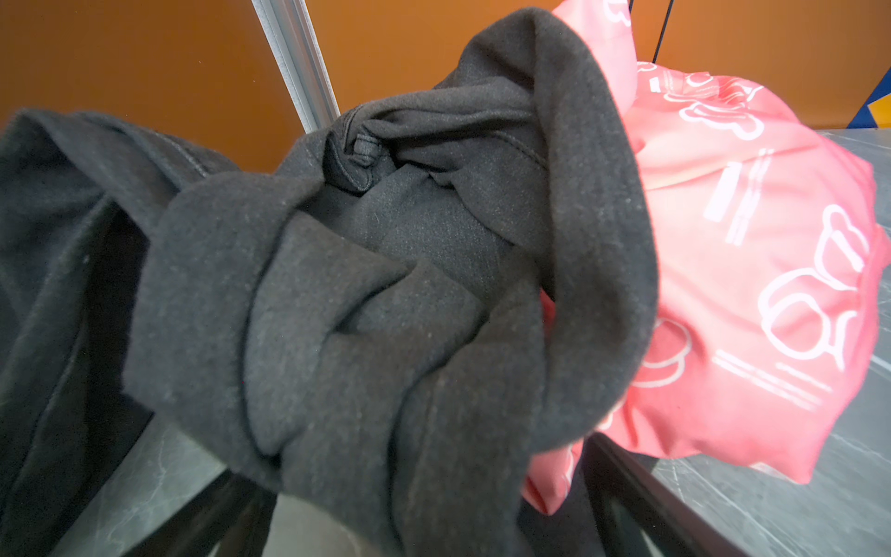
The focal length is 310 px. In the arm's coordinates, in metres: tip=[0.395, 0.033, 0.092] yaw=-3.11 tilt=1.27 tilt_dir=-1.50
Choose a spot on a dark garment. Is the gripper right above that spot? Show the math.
Dark garment: pixel (385, 289)
Going straight down, the gripper lands at: (433, 454)
Offset right in the image ≈ -0.010 m
Offset up in the image ≈ 0.031 m
Image right, in the arm's axes = (cos(yaw), sin(yaw)) = (cos(-3.11), sin(-3.11)) = (-1.000, -0.032)
Image up, in the arm's axes = (-sin(yaw), cos(yaw)) = (0.032, -1.000)
Move = offset right × image right + offset up × image up = -0.010 × (-1.000, -0.032) + 0.031 × (0.032, -1.000) = (0.011, -0.031) m
Target = tip + move = (0.395, 0.033) + (0.011, -0.031) = (0.406, 0.002) m
Length of the move = √(0.011² + (-0.031)²) = 0.033 m
Lined up (within 0.02 m)? 0.033 ≥ 0.02, so no
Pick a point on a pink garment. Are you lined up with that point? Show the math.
Pink garment: pixel (747, 265)
Going straight down, the gripper lands at: (433, 454)
Offset right in the image ≈ 0.123 m
Offset up in the image ≈ 0.055 m
Image right, in the arm's axes = (cos(yaw), sin(yaw)) = (cos(-3.11), sin(-3.11)) = (-1.000, -0.032)
Image up, in the arm's axes = (-sin(yaw), cos(yaw)) = (0.032, -1.000)
Move = offset right × image right + offset up × image up = 0.123 × (-1.000, -0.032) + 0.055 × (0.032, -1.000) = (-0.121, -0.059) m
Target = tip + move = (0.395, 0.033) + (-0.121, -0.059) = (0.274, -0.026) m
Length of the move = √((-0.121)² + (-0.059)²) = 0.135 m
Lined up (within 0.02 m)? 0.135 ≥ 0.02, so no
